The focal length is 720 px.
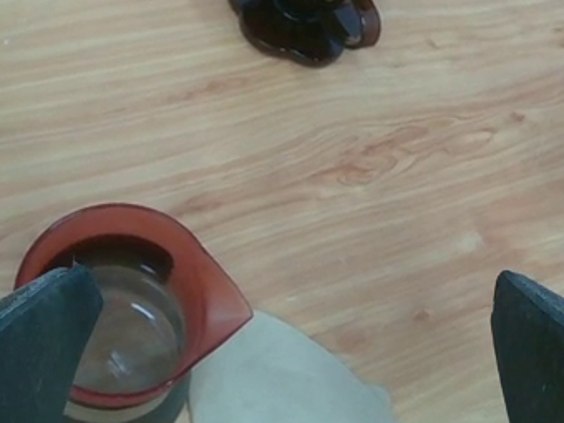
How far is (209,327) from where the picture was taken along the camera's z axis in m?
0.27

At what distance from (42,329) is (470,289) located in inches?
14.40

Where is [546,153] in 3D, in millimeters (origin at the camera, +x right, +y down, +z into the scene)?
(192, -42, 517)

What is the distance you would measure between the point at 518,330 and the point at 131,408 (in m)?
0.17

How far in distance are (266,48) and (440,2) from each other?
158mm

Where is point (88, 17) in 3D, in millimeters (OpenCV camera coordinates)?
(-122, -123, 454)

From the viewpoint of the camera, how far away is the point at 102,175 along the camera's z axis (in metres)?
0.41

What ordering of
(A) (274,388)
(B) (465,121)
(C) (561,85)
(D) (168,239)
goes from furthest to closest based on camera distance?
(C) (561,85) → (B) (465,121) → (A) (274,388) → (D) (168,239)

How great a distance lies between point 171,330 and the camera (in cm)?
30.7

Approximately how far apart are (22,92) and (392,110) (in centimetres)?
23.9

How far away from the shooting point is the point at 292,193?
44.4cm

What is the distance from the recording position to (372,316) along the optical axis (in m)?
0.42

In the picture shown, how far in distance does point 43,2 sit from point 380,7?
23.8cm

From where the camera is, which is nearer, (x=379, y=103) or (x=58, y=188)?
(x=58, y=188)

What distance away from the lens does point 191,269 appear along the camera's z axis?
0.28 metres

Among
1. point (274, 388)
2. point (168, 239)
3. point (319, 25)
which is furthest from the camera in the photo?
point (319, 25)

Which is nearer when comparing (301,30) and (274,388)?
(274,388)

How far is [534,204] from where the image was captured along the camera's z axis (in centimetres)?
49.5

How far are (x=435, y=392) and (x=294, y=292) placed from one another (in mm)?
100

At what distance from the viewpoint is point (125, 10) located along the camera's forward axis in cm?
46.5

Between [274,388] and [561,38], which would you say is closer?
[274,388]

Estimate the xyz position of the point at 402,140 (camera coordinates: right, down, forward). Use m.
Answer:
(0.082, -0.049, 0.485)

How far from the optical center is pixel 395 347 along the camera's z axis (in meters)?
0.42
